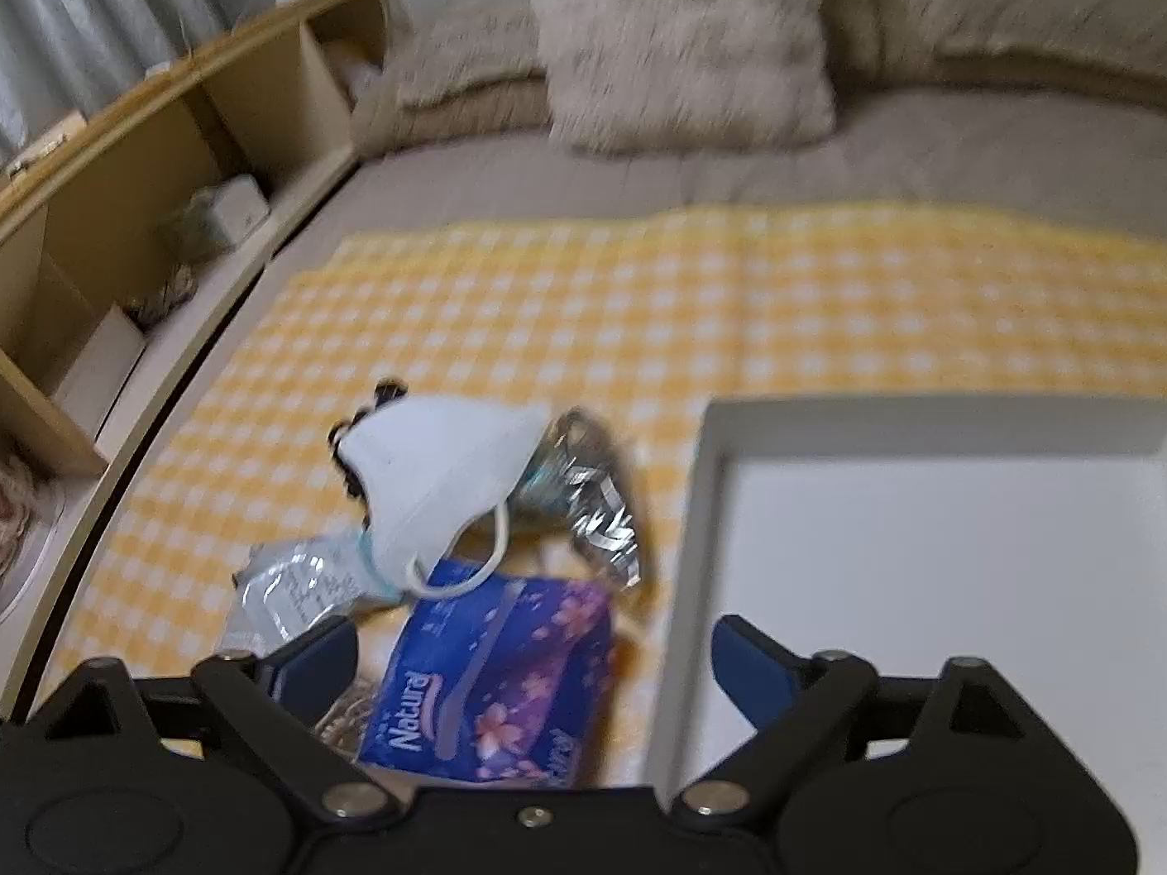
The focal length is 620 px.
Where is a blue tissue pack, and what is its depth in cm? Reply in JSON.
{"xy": [496, 677], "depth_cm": 24.4}
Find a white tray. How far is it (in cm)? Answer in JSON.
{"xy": [910, 532], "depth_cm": 28.4}
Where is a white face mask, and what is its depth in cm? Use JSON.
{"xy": [432, 461], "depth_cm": 36.0}
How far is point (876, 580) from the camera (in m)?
0.277
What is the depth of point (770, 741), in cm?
6.4
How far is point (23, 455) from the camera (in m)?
0.500
